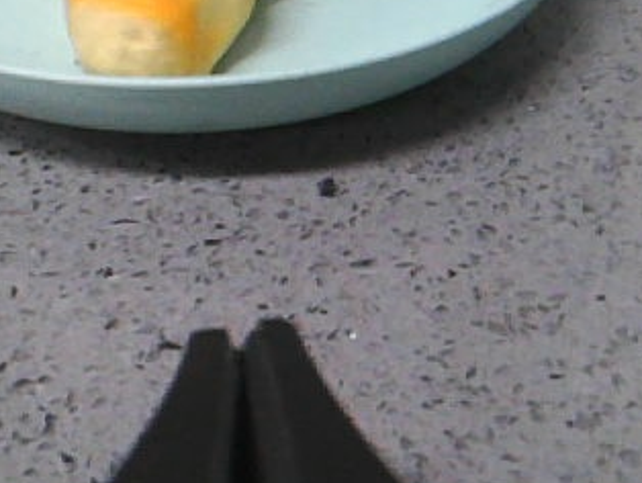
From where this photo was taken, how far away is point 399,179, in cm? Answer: Estimated at 20.8 cm.
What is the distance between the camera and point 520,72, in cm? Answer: Roughly 23.8 cm.
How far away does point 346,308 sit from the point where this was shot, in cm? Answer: About 18.2 cm.
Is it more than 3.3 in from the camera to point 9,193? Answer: yes
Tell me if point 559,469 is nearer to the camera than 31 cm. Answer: yes
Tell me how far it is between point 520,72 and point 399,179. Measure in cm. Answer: ~5.0 cm
